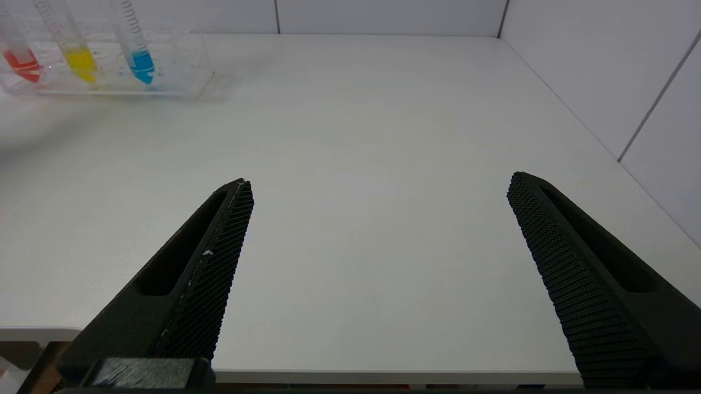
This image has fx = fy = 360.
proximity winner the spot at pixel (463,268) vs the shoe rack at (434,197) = No shoe rack in this image.
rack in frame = Yes.
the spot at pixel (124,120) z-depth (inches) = 18
